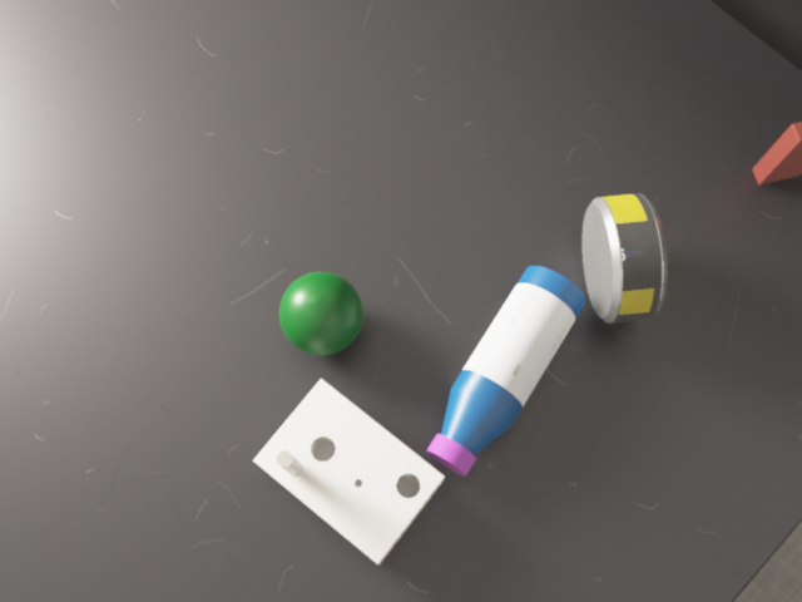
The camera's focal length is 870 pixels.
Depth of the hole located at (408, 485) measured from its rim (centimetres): 1.9
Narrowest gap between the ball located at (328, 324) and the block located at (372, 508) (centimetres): 1.9
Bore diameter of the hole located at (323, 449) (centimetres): 1.6
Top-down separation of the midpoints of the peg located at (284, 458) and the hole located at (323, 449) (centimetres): 2.1
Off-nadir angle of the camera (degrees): 17
